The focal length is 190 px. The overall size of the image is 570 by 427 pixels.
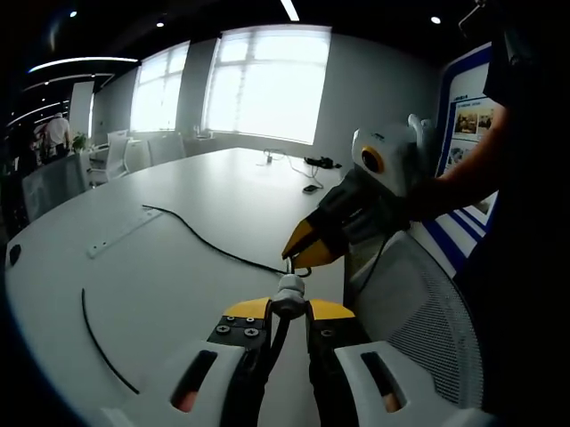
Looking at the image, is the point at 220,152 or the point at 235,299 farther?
the point at 220,152

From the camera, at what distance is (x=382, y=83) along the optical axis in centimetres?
157.4

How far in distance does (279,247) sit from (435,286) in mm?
369

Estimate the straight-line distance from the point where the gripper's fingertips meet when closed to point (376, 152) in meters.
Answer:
0.137

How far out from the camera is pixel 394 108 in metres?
1.658

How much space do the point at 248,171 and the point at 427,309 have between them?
3.669 ft

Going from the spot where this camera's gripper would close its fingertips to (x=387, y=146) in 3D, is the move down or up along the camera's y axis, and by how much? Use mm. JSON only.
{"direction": "up", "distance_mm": 115}

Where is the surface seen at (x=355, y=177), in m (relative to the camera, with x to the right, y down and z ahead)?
(0.079, -0.044, 0.208)

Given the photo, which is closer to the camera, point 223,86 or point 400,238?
point 400,238

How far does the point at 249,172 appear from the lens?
112.2cm

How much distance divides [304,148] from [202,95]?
1977 millimetres

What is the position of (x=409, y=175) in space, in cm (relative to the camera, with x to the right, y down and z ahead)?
(10.4, -3.4, 13.6)

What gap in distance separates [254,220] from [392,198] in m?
0.474

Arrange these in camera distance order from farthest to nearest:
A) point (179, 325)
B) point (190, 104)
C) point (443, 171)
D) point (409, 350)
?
point (190, 104) → point (443, 171) → point (179, 325) → point (409, 350)

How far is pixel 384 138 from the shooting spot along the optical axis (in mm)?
134

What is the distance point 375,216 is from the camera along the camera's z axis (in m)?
0.179

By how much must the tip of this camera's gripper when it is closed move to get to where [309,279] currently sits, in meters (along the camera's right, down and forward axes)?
(0.042, 0.082, 0.273)

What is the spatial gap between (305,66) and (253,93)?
814mm

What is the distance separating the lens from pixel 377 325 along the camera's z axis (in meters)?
0.268

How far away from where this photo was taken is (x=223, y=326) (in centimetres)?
7.2

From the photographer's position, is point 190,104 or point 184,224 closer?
point 184,224

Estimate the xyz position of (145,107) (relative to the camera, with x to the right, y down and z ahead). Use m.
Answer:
(-3.293, -2.487, 2.848)

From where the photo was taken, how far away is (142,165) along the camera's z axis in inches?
109.54

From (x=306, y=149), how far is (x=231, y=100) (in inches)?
55.33

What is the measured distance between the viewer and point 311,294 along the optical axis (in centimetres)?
35.2

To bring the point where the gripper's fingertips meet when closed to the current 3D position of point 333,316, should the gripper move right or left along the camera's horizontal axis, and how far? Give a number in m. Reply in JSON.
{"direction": "right", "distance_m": 0.020}

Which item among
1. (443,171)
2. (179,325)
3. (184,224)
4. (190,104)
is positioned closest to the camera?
(179,325)
